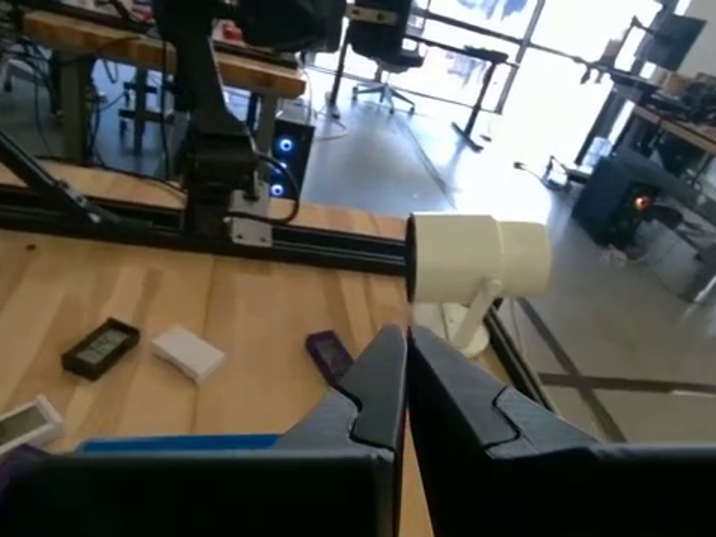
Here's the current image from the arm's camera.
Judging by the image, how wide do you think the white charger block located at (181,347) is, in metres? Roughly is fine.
~0.04 metres
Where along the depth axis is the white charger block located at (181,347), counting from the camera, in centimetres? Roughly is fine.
~48 centimetres
